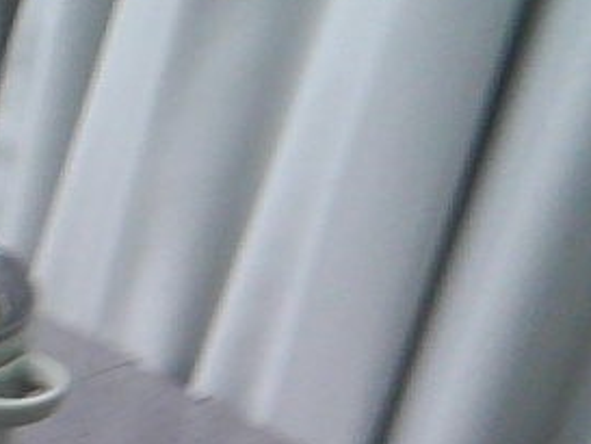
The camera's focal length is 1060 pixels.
- point [120, 111] depth: 0.82 m
- camera-to-point [550, 105] distance: 0.70 m
- viewer distance to point [299, 185]: 0.76 m
